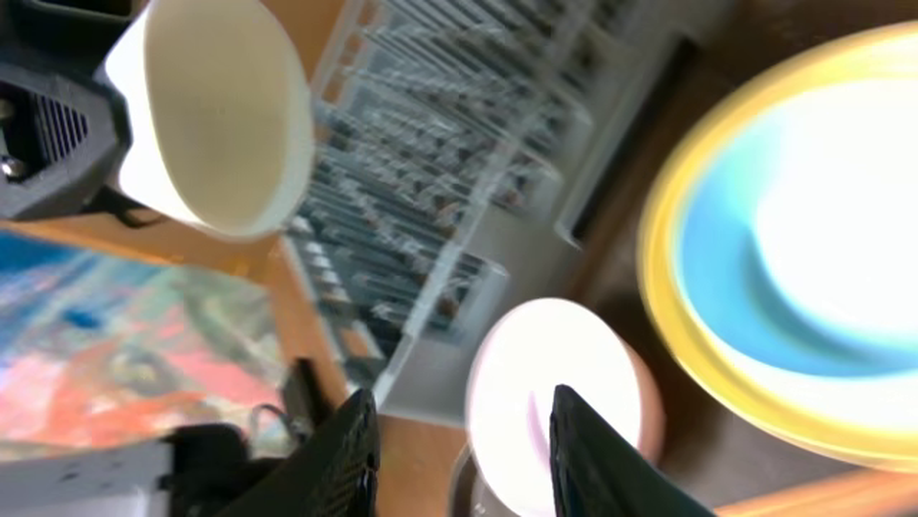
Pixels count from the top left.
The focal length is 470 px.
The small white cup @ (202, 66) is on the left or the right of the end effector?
Going by the photo, left.

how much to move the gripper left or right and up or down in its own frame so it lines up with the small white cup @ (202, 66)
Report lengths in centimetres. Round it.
Move the gripper 8 centimetres left and 6 centimetres up.

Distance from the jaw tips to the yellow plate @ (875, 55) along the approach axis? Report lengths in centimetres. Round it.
15 centimetres in the pointing direction.

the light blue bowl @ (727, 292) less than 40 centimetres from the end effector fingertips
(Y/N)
Y.

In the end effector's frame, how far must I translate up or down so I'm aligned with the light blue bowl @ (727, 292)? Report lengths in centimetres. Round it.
In the gripper frame, the vertical correction needed to align with the light blue bowl @ (727, 292) is 4 centimetres down.

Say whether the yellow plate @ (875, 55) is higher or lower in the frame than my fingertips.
The yellow plate @ (875, 55) is higher in the frame.

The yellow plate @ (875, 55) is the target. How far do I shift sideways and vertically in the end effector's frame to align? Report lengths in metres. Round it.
To line the gripper up with the yellow plate @ (875, 55) in its own frame, it should move 0.19 metres right and 0.07 metres up.

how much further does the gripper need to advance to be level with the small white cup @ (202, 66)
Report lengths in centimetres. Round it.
9 centimetres ahead.

